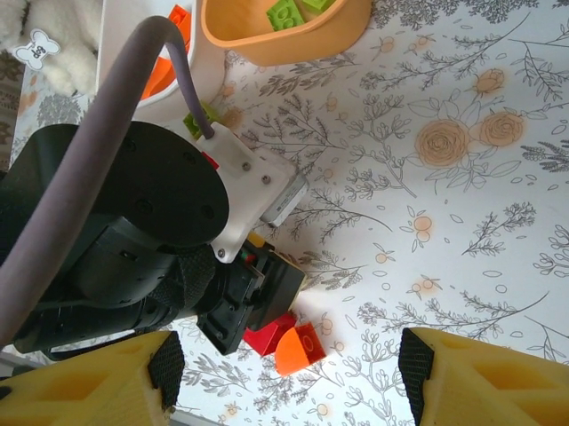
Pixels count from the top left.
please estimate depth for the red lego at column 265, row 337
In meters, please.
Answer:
Roughly 0.288 m.
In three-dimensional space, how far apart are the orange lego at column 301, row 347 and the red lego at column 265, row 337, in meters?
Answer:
Around 0.034 m, point to point.
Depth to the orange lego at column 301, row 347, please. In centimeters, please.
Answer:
Around 27.2 cm.
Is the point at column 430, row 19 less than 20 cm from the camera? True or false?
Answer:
False.
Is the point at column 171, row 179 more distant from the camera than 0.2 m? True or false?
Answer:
False.
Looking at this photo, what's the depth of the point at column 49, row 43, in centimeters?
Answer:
46.6 cm.
